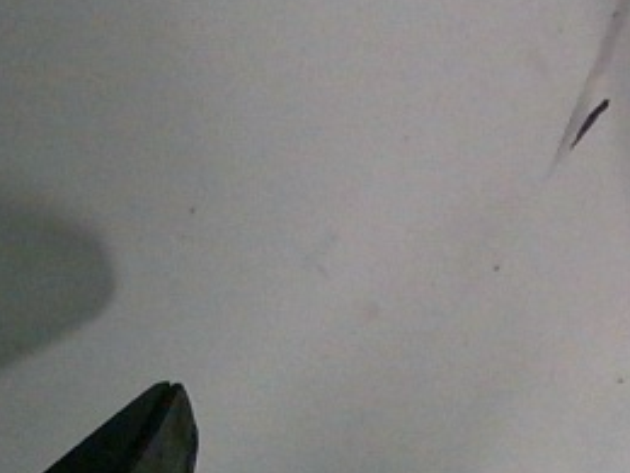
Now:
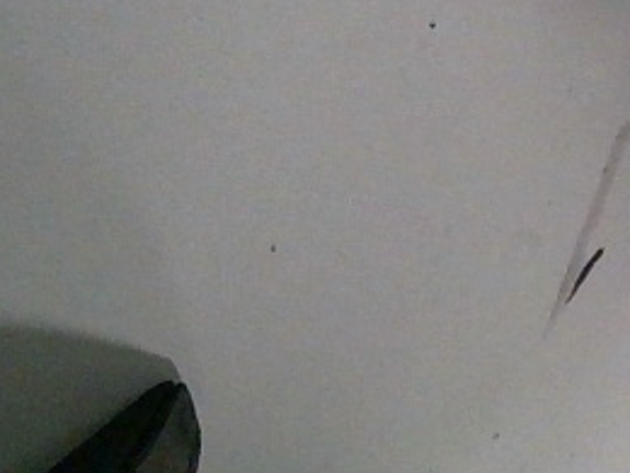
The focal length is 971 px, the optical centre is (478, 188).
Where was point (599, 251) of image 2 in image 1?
[605, 101]
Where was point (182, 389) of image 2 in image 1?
on the gripper
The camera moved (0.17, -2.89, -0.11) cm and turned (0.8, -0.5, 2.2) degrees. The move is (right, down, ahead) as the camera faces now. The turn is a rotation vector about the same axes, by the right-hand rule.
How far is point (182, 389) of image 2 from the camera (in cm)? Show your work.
Match in image 1: it moves with the camera, so can't triangulate
Depth ≈ 9.4 cm
